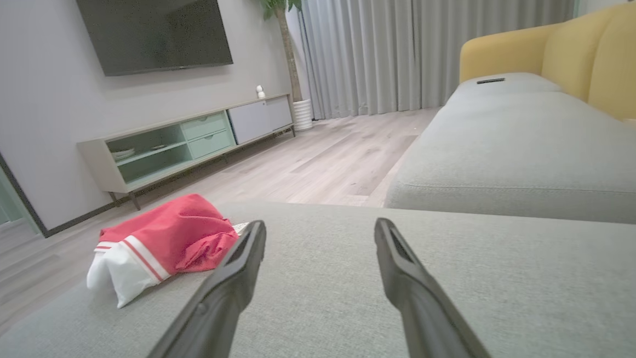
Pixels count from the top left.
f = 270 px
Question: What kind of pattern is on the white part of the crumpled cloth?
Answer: Stripes

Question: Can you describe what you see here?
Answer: A gripper reaches over a grey couch seat with a crumpled red and white cloth on it, in a living room with a wall-mounted screen, a low cabinet, a potted plant and grey curtains.

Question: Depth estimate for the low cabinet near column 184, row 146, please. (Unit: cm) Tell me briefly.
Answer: Estimated at 214 centimeters.

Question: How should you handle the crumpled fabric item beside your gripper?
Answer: Pinch a fold and lift gently

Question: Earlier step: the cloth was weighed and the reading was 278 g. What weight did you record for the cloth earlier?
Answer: 278 g

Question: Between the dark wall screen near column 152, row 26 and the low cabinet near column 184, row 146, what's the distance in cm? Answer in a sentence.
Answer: My estimate is 94 centimeters.

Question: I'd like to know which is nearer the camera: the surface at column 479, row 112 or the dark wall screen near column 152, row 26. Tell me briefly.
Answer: The surface at column 479, row 112.

